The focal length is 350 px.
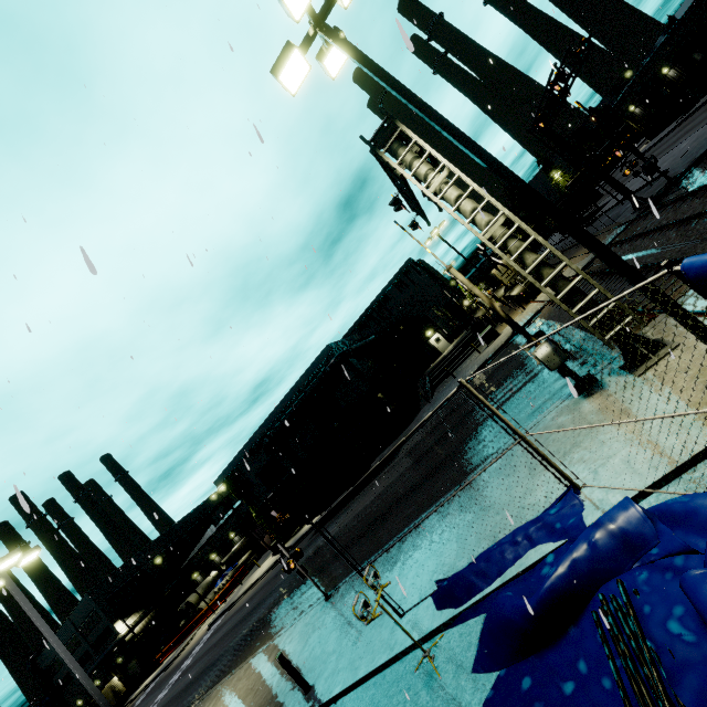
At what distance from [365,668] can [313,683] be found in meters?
2.65

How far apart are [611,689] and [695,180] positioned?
24.1 m

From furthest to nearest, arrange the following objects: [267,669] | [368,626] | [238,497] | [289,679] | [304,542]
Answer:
[238,497] → [304,542] → [267,669] → [289,679] → [368,626]

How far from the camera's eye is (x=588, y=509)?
6305 mm

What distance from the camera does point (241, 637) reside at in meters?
22.5

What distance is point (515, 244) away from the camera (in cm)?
879

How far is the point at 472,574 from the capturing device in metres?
7.22

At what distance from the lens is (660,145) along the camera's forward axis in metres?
43.5

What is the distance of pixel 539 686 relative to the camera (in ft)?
15.4

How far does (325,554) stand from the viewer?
21422mm

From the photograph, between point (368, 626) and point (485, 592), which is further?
point (368, 626)

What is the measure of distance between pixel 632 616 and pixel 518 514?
150 inches

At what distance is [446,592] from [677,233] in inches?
634

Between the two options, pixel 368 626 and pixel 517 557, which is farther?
pixel 368 626

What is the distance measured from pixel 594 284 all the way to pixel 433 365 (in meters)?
34.9

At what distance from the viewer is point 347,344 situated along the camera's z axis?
37625 millimetres

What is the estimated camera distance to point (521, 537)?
6.97 meters

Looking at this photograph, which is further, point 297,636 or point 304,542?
point 304,542

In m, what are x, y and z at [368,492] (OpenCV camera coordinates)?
(1.07, 9.90, 25.25)

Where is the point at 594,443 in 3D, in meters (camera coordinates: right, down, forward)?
(5.21, 1.94, 7.63)

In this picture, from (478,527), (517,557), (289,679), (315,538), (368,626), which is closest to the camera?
(517,557)

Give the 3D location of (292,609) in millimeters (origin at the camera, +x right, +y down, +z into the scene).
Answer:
(-3125, 13033, 18016)

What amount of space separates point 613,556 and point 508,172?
6187 mm
